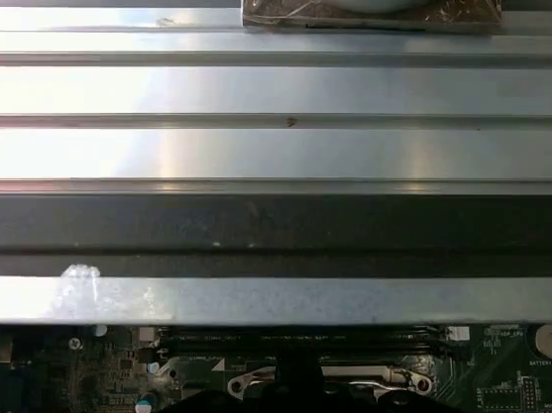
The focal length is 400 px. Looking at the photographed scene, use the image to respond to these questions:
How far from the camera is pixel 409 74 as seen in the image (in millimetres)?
244

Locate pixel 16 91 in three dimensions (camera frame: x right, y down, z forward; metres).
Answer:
(-0.158, -0.070, 0.237)

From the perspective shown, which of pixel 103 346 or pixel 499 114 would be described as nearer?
pixel 103 346

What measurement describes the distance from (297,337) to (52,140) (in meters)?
0.18

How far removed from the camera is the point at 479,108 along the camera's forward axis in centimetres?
24.2

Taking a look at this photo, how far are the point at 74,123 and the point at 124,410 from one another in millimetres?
165

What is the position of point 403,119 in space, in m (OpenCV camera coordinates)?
(0.078, -0.053, 0.241)

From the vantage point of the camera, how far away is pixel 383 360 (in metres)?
0.20

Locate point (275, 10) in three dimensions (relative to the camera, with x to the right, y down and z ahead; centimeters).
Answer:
(-0.1, -11.9, 23.9)

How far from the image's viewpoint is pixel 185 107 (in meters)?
0.24

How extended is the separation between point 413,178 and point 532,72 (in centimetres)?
10.3

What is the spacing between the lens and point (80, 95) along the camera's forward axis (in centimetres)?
23.8

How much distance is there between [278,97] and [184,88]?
5.8 centimetres

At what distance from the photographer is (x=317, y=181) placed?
0.24 m

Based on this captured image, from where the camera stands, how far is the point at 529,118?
0.24 meters

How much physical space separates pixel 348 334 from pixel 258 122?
0.13 metres

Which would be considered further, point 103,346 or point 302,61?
point 302,61

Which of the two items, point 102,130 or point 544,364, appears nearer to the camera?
point 544,364

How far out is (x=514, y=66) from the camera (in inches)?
9.76

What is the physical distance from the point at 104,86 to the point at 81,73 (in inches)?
0.66

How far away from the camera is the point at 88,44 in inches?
9.53
